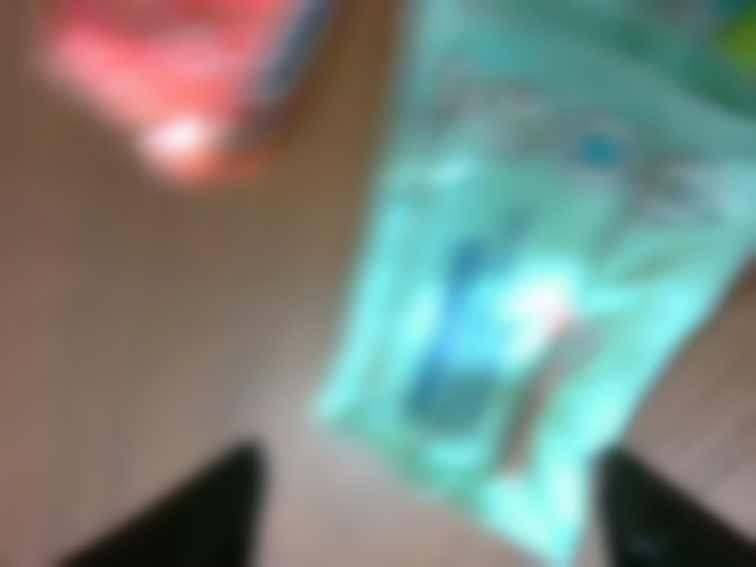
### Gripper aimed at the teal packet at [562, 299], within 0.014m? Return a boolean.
false

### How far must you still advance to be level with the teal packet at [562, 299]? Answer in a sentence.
The teal packet at [562, 299] lies ahead of the gripper tips, along the gripper axis, by 0.027m.

